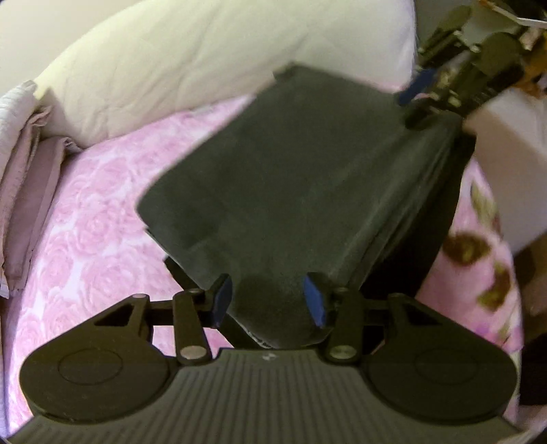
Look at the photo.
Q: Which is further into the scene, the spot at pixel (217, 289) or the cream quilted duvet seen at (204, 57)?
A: the cream quilted duvet seen at (204, 57)
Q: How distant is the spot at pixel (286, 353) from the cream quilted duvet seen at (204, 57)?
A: about 53.3 centimetres
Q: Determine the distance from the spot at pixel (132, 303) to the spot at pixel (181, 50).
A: about 52.0 centimetres
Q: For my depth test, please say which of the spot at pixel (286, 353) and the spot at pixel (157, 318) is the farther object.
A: the spot at pixel (157, 318)
